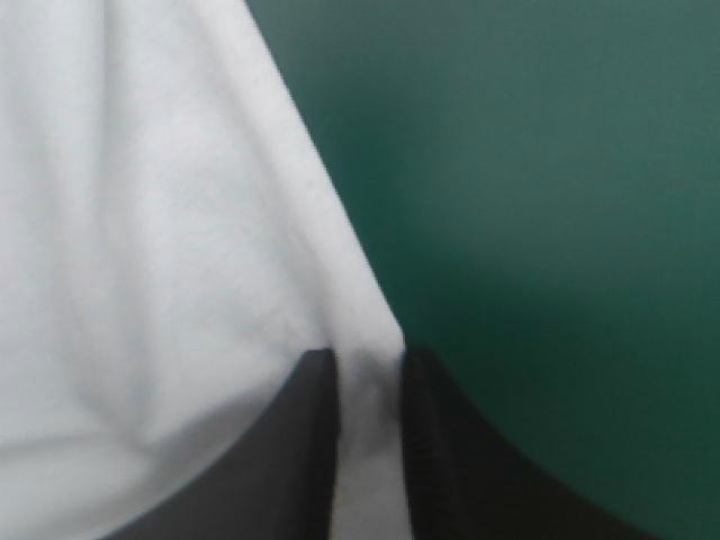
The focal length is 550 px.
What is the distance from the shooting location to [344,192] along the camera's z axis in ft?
0.339

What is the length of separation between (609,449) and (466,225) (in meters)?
0.058

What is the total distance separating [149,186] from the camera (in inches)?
4.07

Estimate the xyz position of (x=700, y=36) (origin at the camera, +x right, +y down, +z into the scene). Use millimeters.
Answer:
(57, -34, 93)

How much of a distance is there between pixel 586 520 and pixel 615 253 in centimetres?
5.5

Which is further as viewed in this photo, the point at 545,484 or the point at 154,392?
the point at 154,392

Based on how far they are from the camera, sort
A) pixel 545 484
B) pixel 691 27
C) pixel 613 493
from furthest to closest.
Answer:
pixel 613 493 → pixel 691 27 → pixel 545 484

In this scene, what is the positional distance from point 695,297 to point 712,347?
0.012 metres

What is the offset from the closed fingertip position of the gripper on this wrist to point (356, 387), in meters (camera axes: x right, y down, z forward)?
(-0.002, -0.003, -0.010)

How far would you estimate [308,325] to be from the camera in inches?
4.41

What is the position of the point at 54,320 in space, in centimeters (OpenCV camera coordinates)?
(-5.9, 1.5, 10.8)

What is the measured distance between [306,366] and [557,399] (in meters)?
0.052

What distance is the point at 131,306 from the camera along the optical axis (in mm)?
108

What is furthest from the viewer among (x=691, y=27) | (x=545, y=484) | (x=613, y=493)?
(x=613, y=493)

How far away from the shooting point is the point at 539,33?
93mm

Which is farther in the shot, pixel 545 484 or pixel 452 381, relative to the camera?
pixel 452 381

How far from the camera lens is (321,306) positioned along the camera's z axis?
110 millimetres

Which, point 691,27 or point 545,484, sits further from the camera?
point 691,27

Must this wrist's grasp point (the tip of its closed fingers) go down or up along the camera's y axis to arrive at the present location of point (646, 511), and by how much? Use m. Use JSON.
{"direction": "down", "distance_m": 0.025}

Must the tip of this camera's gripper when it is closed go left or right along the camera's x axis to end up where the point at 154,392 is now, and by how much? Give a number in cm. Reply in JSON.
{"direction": "left", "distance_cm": 4.2}

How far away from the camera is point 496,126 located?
97mm

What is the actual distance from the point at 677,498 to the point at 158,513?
0.106 meters

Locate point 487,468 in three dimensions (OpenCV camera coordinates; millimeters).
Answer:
(17, 30, 75)

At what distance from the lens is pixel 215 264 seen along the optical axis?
10.8cm

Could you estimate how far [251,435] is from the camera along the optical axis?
0.085 m

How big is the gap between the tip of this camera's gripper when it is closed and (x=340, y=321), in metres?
0.022
